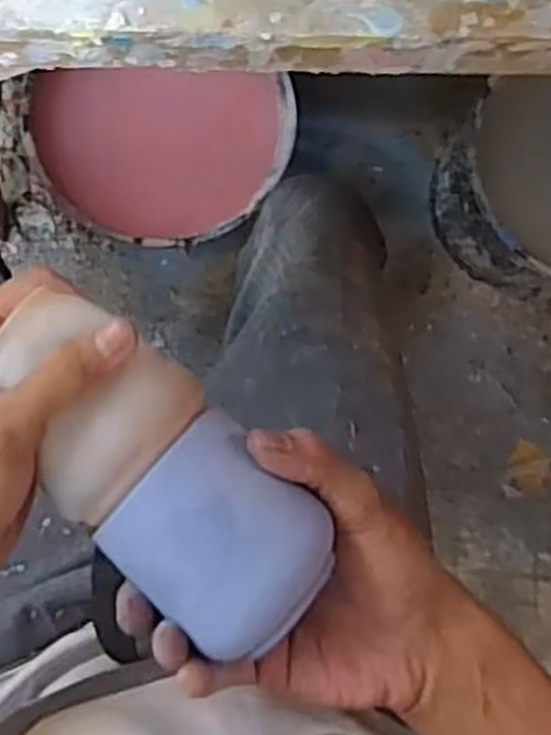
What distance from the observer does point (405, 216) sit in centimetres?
117.2

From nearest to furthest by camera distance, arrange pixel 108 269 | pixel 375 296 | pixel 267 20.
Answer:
pixel 267 20 < pixel 375 296 < pixel 108 269

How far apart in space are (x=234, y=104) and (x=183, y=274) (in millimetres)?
270

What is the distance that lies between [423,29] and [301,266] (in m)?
0.32

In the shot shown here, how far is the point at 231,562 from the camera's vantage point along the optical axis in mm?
329

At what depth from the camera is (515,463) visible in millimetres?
1198

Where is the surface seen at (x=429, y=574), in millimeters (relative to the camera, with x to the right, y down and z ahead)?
(60, 80, 380)

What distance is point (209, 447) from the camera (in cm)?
33.7

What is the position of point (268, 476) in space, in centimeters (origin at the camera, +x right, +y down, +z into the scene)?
(-0.4, 4.0, 34.3)

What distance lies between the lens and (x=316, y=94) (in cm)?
112.2

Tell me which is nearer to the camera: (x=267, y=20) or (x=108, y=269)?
(x=267, y=20)

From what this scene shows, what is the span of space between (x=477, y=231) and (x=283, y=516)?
2.445 ft

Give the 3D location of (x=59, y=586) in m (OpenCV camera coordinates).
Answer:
(-0.127, 0.123, 0.512)

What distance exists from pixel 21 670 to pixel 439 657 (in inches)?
9.12

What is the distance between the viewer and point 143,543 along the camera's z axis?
0.33 meters

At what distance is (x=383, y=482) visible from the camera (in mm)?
590

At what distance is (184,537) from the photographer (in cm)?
32.7

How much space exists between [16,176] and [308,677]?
0.86m

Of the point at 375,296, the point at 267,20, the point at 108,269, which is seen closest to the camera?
the point at 267,20

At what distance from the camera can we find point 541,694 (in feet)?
1.28

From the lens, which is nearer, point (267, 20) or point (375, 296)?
point (267, 20)

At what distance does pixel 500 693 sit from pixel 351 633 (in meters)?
0.06
